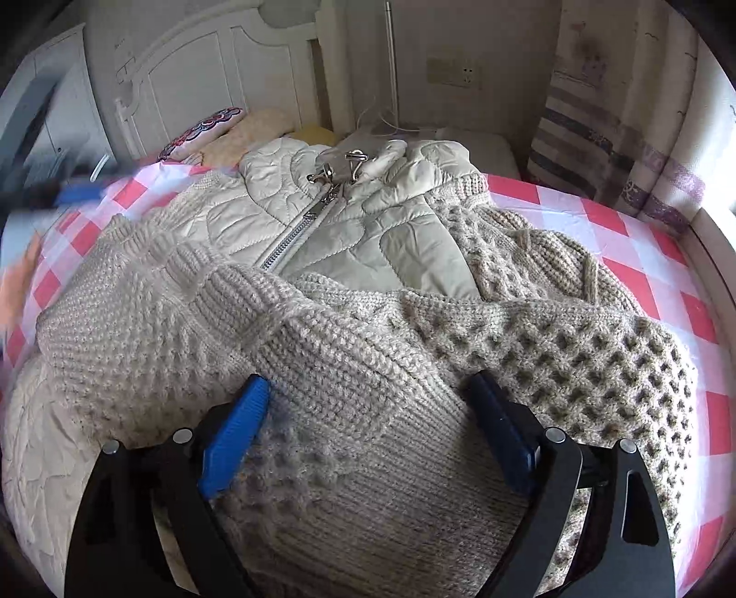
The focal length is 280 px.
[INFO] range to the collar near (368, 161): 20.3 centimetres
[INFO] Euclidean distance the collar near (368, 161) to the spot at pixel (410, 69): 76.3 centimetres
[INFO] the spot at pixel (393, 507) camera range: 7.6 centimetres
